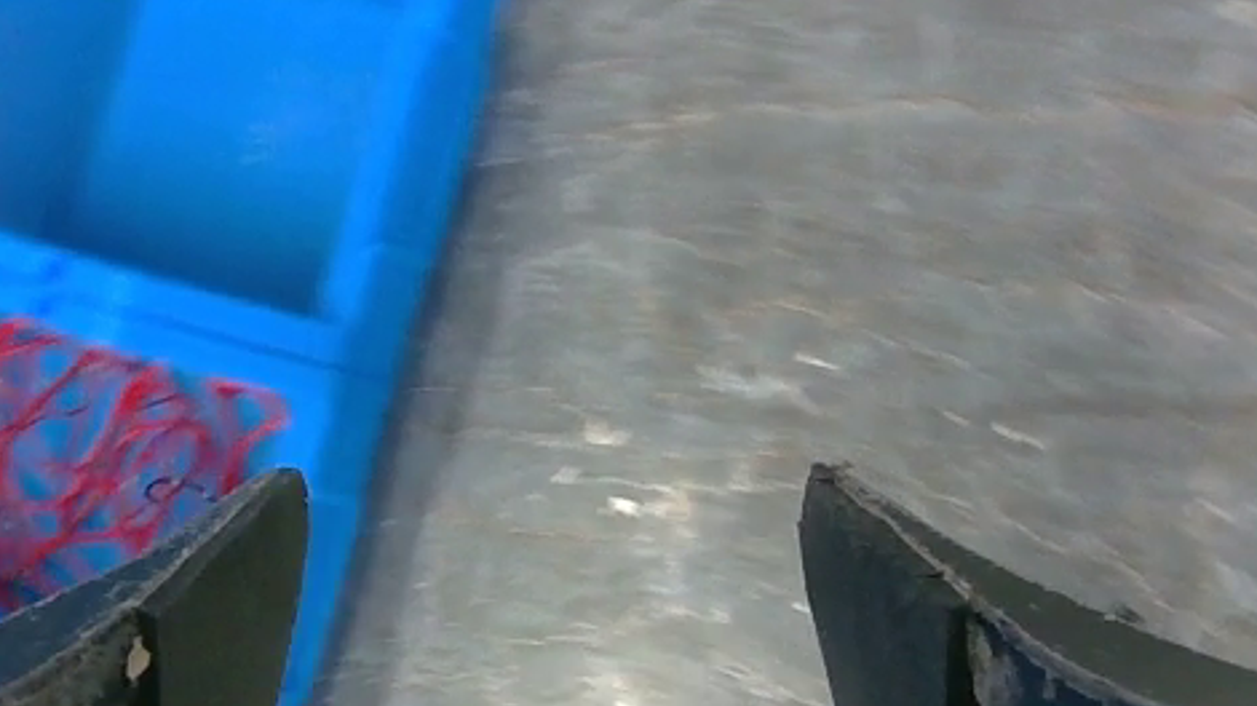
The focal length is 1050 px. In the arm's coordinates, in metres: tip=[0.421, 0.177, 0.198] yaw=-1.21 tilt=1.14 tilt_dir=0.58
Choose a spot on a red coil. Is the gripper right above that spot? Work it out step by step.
Red coil: at (30, 453)
Where the gripper would land: (809, 540)
Offset right in the image ≈ -0.334 m
Offset up in the image ≈ 0.044 m
Image right, in the arm's axes = (cos(yaw), sin(yaw)) = (cos(-1.21), sin(-1.21)) = (0.353, -0.936)
Image up, in the arm's axes = (-sin(yaw), cos(yaw)) = (0.936, 0.353)
Move = offset right × image right + offset up × image up = -0.334 × (0.353, -0.936) + 0.044 × (0.936, 0.353) = (-0.077, 0.328) m
Goal = tip + move = (0.421, 0.177) + (-0.077, 0.328) = (0.344, 0.505) m
Distance to move = √((-0.077)² + 0.328²) = 0.337 m
Lined up (within 0.02 m)? 0.337 ≥ 0.02, so no
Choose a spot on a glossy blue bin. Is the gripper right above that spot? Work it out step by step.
Glossy blue bin: at (137, 86)
Where the gripper would land: (809, 540)
Offset right in the image ≈ -0.283 m
Offset up in the image ≈ 0.204 m
Image right, in the arm's axes = (cos(yaw), sin(yaw)) = (cos(-1.21), sin(-1.21)) = (0.353, -0.936)
Image up, in the arm's axes = (-sin(yaw), cos(yaw)) = (0.936, 0.353)
Move = offset right × image right + offset up × image up = -0.283 × (0.353, -0.936) + 0.204 × (0.936, 0.353) = (0.091, 0.337) m
Goal = tip + move = (0.421, 0.177) + (0.091, 0.337) = (0.512, 0.514) m
Distance to move = √(0.091² + 0.337²) = 0.349 m
Lined up (within 0.02 m)? 0.349 ≥ 0.02, so no
